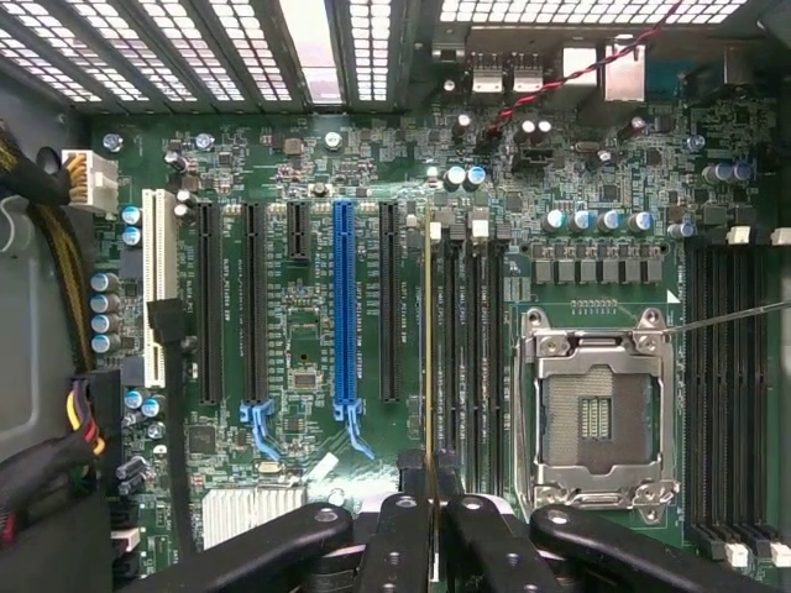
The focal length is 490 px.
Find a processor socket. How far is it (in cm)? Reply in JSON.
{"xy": [600, 435], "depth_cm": 22.7}
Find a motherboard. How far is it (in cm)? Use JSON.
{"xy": [397, 284], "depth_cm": 22.3}
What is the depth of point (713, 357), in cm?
22.7
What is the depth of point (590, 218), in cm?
22.7
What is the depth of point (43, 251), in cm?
20.0
